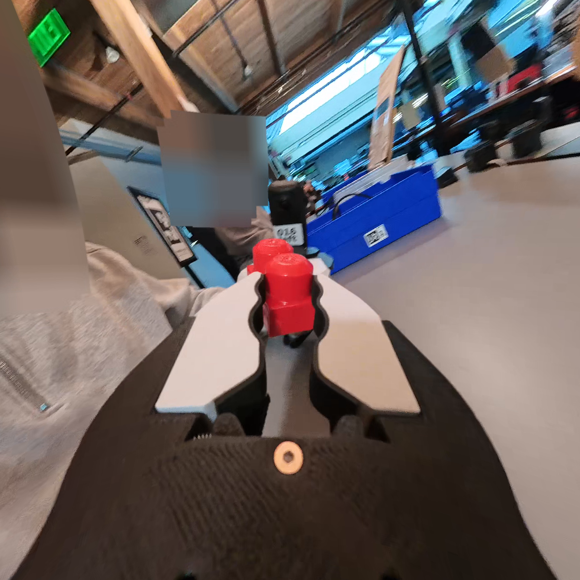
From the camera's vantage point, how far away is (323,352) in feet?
0.26

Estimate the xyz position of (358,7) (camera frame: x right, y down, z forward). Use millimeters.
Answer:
(1295, -5349, 4606)

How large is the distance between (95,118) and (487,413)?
5.26m

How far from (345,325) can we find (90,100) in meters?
4.47

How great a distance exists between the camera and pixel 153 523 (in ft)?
0.14

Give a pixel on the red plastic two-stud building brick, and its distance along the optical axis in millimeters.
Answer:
(288, 295), 130 millimeters

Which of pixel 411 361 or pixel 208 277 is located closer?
pixel 411 361

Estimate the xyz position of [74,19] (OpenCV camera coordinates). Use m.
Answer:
(-2.088, -2.625, 2.361)

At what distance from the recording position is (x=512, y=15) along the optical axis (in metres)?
4.46

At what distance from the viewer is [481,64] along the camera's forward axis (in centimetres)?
206.3

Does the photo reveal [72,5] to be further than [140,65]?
Yes

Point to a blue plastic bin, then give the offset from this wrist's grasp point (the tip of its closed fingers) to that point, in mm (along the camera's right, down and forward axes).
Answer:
[376,219], offset (172, -132, 335)

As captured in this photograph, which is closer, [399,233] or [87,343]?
[87,343]

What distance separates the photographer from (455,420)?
62 mm

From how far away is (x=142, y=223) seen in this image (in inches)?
153.63

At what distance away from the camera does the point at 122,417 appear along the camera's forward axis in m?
0.06

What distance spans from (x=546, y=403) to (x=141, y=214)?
15.360 feet

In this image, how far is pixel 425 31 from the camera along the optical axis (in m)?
4.79

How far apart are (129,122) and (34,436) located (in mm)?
5342
